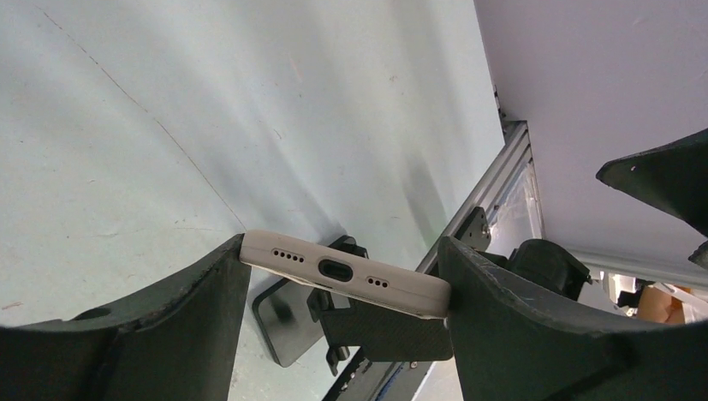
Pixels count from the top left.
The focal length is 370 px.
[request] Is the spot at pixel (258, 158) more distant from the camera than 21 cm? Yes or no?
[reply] Yes
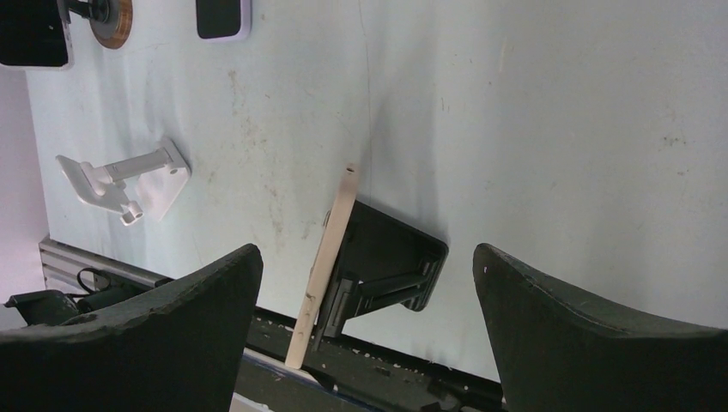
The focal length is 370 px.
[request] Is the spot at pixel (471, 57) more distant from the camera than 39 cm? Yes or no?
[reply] No
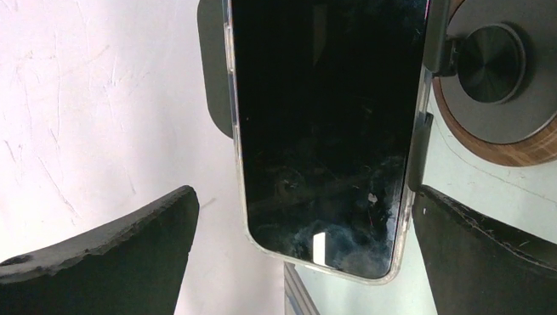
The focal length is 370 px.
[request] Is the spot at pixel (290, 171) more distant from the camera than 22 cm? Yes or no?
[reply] No
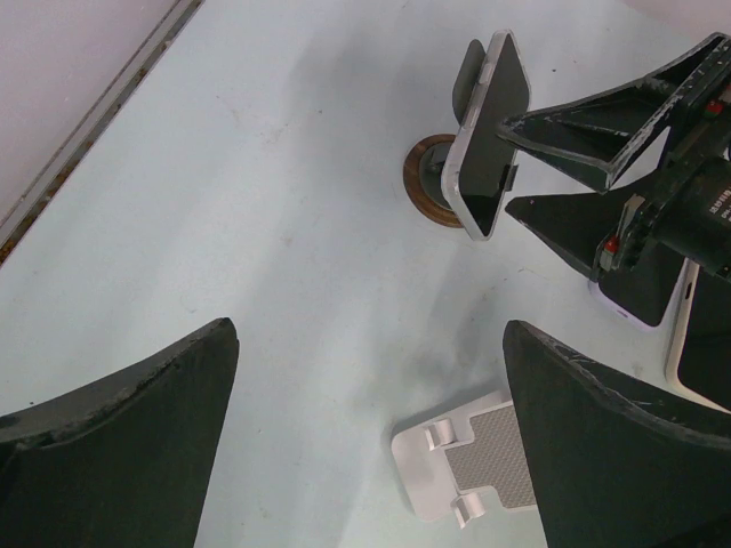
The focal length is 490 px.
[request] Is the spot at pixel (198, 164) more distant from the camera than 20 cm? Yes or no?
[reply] Yes
